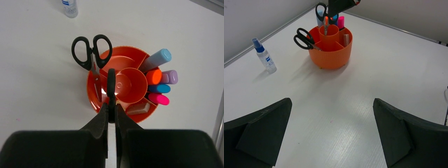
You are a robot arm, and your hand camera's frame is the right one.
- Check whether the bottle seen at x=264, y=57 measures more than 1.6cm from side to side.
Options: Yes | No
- Yes
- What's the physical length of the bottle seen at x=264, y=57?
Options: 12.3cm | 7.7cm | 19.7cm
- 12.3cm
